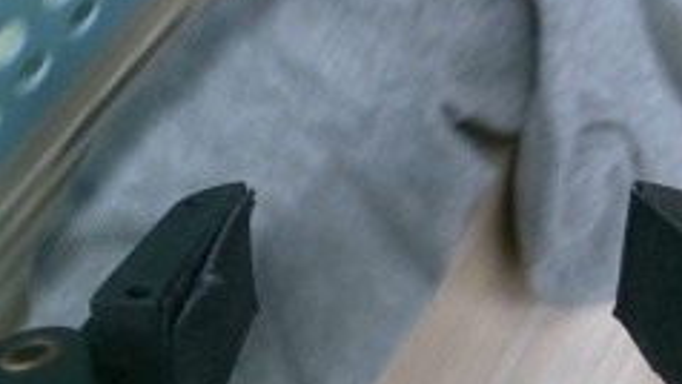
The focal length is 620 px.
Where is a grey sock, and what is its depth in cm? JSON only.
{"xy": [359, 50], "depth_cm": 15.6}
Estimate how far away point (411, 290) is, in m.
0.141
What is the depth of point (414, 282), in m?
0.140
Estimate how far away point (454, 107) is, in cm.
14.6
